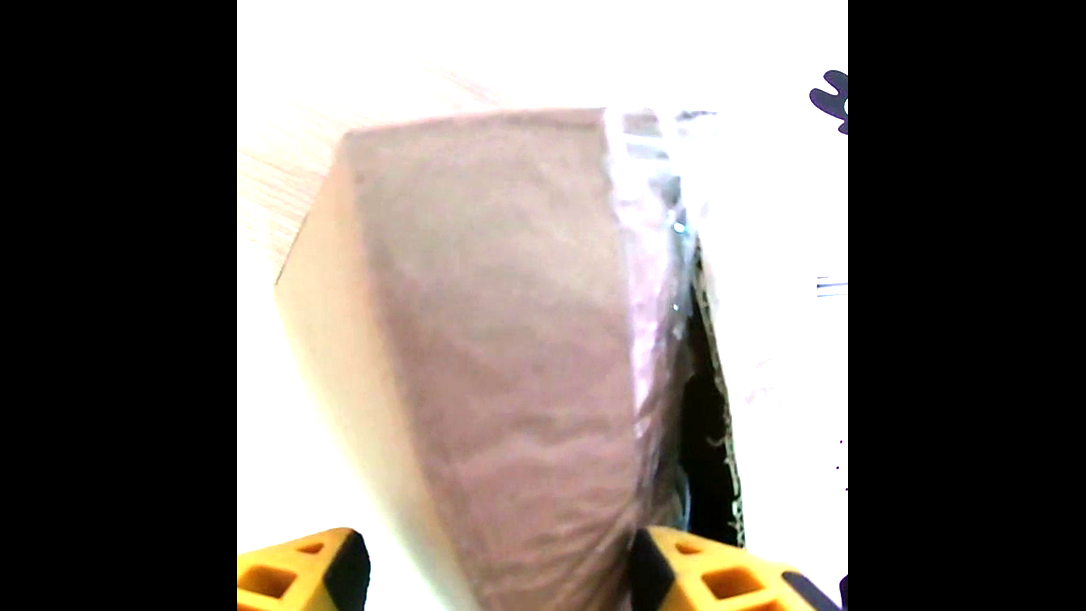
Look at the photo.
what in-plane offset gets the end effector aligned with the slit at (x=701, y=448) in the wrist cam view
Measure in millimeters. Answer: right 44 mm; up 21 mm
